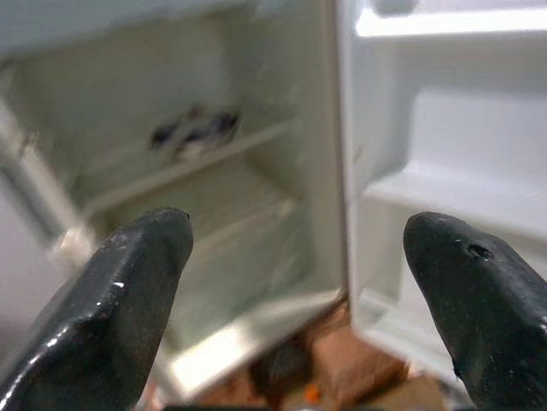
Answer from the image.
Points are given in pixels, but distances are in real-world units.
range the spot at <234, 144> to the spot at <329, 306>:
41.1 cm
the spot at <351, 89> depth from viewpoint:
37.3 cm
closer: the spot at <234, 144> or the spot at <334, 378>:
the spot at <234, 144>
